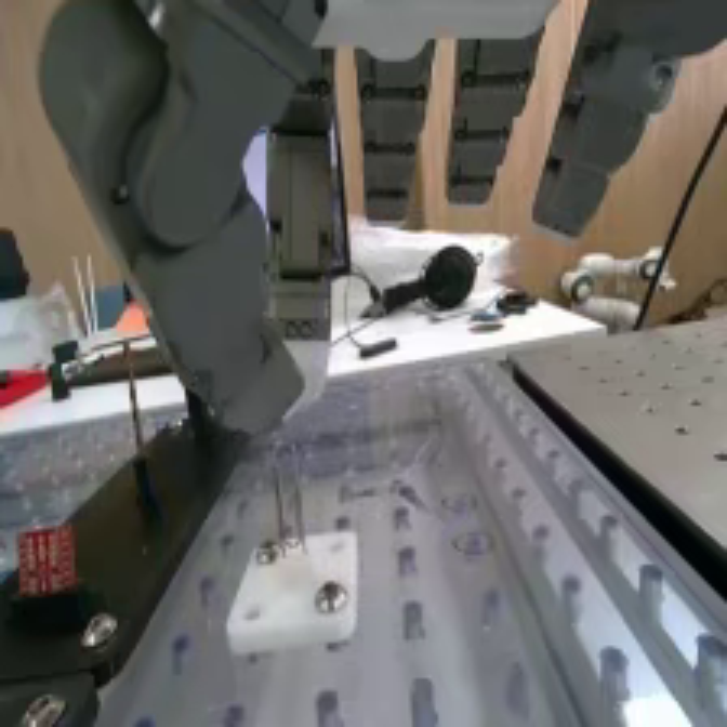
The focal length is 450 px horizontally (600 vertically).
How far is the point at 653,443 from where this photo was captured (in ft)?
0.69

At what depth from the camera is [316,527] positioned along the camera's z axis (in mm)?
190

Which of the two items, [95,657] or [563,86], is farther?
[563,86]

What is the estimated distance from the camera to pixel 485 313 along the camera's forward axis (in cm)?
85.5

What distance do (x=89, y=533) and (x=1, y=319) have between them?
129.3 cm

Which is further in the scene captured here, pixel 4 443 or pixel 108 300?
pixel 108 300

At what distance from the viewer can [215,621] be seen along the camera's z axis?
0.15 meters

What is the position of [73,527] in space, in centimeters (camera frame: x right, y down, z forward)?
(-13.8, 5.8, 20.6)

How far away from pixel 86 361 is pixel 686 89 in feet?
10.20

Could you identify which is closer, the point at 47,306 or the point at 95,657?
the point at 95,657

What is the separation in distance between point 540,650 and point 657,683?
27mm

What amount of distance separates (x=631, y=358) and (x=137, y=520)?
12.62 inches

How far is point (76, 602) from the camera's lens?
15.1 centimetres

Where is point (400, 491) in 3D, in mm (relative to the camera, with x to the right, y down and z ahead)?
(15, 45, 206)

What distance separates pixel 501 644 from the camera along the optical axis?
0.413ft

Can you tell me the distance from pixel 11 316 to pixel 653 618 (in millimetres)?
1503

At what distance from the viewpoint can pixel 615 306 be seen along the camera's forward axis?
2.37m

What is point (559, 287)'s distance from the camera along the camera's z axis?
254.5 centimetres

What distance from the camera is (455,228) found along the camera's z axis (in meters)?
2.49

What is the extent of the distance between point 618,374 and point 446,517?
17.9 cm

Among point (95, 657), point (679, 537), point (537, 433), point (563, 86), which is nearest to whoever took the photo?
point (95, 657)

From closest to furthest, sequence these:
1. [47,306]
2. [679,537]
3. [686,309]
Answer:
[679,537]
[47,306]
[686,309]

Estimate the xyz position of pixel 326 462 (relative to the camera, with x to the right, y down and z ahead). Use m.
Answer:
(-0.023, 0.041, 0.243)
